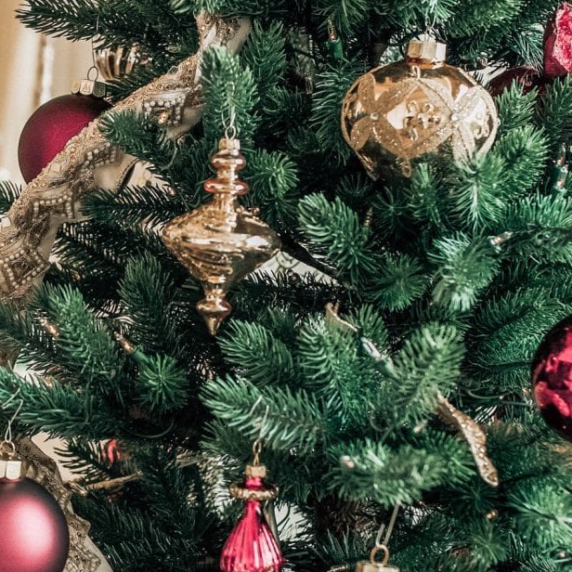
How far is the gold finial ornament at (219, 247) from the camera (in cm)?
85.6
